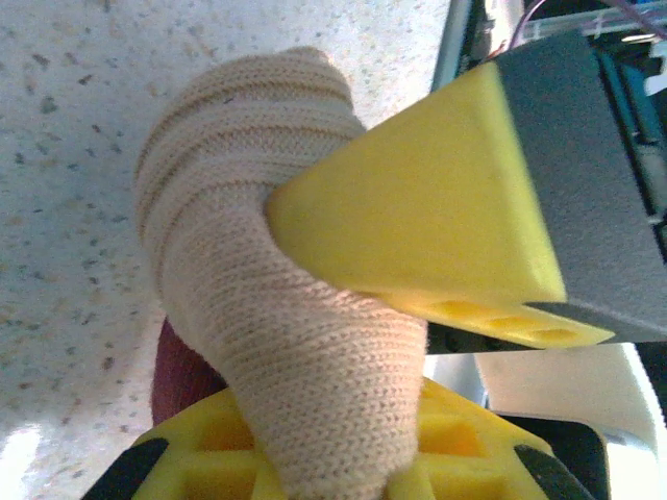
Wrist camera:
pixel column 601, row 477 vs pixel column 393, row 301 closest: pixel column 393, row 301
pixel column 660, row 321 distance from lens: 6.2 cm
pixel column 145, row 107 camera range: 11.8 cm
